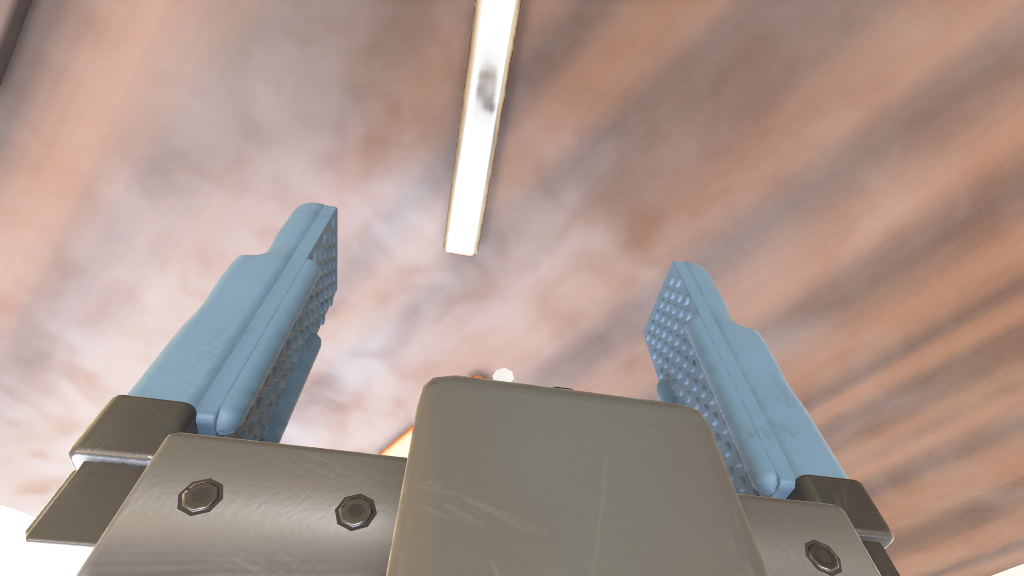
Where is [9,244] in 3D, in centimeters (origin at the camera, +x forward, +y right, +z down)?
(18.4, -17.2, -1.5)

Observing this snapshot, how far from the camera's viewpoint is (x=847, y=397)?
0.229m

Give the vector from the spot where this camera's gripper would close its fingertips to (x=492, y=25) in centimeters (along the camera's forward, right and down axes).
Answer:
(-1.6, -0.2, -6.5)

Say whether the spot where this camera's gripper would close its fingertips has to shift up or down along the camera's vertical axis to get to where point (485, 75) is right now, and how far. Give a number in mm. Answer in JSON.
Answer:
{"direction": "up", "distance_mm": 55}

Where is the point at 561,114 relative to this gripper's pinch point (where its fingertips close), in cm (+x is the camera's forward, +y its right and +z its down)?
(0.2, 1.8, -4.8)

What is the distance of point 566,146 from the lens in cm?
16.6

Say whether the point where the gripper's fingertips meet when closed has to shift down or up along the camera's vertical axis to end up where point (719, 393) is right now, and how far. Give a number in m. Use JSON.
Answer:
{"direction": "down", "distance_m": 0.026}

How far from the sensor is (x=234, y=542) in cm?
5.9

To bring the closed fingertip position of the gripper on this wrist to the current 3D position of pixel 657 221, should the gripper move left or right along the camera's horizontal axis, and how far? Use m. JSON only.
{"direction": "right", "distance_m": 0.052}

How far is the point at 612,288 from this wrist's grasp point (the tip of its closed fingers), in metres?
0.055

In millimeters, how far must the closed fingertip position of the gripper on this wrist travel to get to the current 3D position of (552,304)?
47

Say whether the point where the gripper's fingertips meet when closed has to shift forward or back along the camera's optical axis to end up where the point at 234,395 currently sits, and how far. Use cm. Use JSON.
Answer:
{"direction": "back", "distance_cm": 7.0}

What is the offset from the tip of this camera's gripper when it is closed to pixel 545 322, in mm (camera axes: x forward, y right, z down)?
(47, 16, 17)

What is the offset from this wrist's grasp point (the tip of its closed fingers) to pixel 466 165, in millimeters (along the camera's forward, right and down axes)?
(6, -11, -33)

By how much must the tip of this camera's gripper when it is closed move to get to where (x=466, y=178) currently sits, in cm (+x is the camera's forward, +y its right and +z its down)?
(0.8, -1.1, -3.0)

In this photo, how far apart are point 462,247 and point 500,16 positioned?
71 mm

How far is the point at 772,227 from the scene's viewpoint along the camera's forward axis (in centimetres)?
18.3

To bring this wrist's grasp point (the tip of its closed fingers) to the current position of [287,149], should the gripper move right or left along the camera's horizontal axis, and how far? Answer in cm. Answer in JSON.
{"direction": "left", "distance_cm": 6.7}
